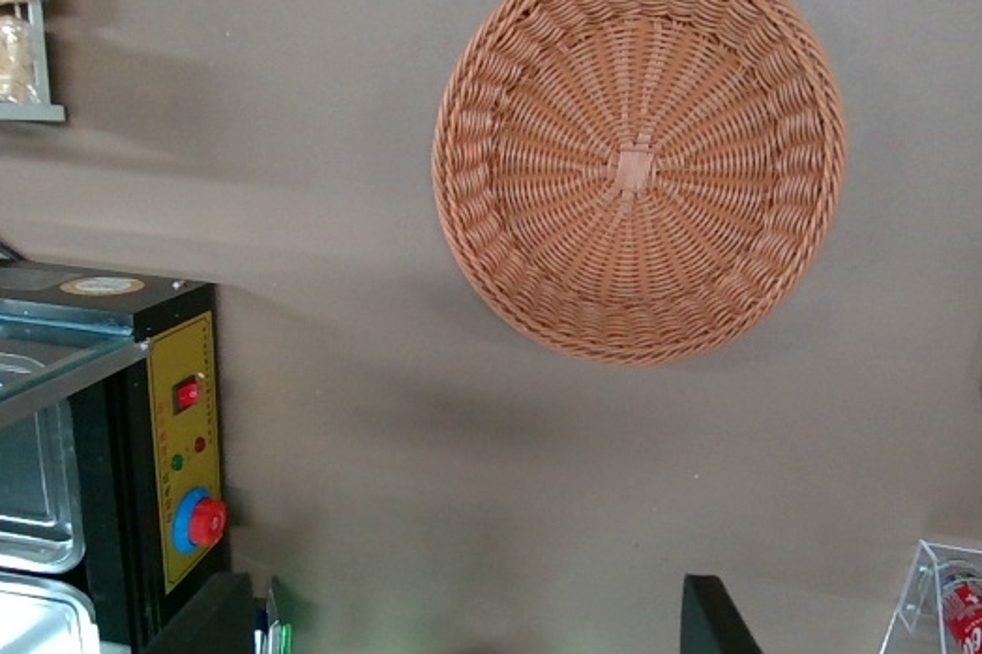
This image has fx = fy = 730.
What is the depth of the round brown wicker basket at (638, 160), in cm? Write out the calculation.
Actual span ≈ 28.7 cm
Edge pixels: (441, 113), (838, 193)
Span in the image = √((838 - 441)² + (193 - 113)²) = 405 px
Depth = focal length · actual span / span in the image = 730 · 28.7 / 405 = 51.7 cm
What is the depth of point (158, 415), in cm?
57.1
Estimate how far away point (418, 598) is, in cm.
72.1
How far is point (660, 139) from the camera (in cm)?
55.5
